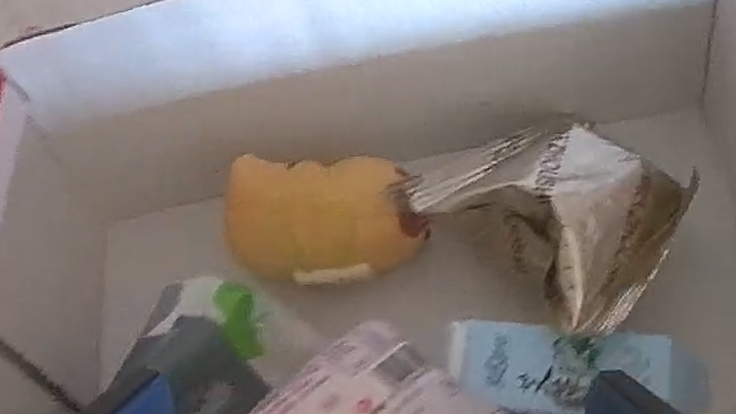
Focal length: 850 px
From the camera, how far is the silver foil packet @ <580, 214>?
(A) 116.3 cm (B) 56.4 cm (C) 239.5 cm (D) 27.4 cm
(D) 27.4 cm
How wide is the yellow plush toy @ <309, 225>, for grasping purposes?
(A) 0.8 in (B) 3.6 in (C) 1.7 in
(C) 1.7 in
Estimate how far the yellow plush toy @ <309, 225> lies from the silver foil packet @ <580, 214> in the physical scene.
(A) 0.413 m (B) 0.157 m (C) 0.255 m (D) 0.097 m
(D) 0.097 m
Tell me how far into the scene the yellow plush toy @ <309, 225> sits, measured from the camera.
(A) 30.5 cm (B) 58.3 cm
(A) 30.5 cm
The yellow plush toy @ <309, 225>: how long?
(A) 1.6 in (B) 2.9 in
(B) 2.9 in
